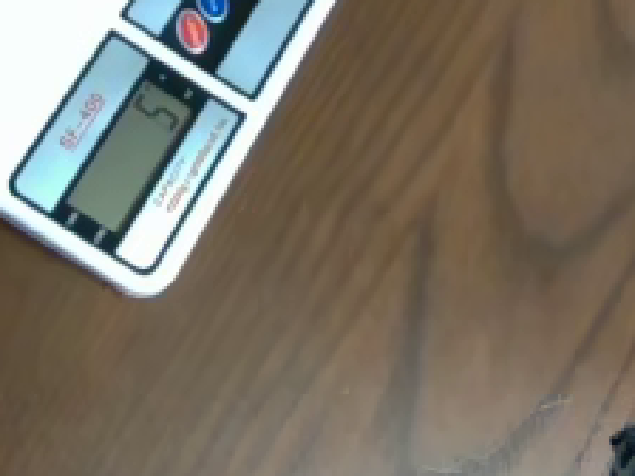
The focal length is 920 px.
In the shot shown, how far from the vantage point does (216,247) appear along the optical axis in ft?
1.052

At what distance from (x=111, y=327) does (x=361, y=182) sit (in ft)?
0.343

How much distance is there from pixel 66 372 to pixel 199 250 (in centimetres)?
6.1

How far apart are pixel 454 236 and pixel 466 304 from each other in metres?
0.025

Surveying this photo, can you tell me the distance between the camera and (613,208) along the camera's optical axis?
0.366 m

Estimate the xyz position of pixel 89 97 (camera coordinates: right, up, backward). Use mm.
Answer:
(-77, 47, -300)

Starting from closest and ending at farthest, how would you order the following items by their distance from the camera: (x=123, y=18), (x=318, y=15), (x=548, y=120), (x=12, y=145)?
(x=12, y=145) < (x=123, y=18) < (x=318, y=15) < (x=548, y=120)

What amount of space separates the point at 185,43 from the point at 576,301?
0.168 m

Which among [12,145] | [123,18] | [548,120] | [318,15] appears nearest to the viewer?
[12,145]

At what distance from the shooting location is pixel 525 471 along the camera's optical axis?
32.9 cm

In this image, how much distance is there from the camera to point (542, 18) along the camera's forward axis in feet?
1.249

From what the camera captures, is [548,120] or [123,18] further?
[548,120]

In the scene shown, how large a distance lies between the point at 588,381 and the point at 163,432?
0.151 m

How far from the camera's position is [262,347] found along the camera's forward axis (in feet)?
1.036

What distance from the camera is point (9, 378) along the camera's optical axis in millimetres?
291

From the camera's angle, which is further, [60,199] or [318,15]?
[318,15]

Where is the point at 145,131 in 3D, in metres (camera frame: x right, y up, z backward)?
(-0.059, 0.036, -0.306)

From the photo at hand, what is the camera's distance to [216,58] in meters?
0.320

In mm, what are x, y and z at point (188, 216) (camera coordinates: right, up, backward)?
(-44, 7, -305)

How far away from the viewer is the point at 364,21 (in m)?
0.360

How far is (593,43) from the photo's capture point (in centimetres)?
38.3

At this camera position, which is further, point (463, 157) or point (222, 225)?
point (463, 157)

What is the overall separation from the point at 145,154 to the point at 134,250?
0.109 feet
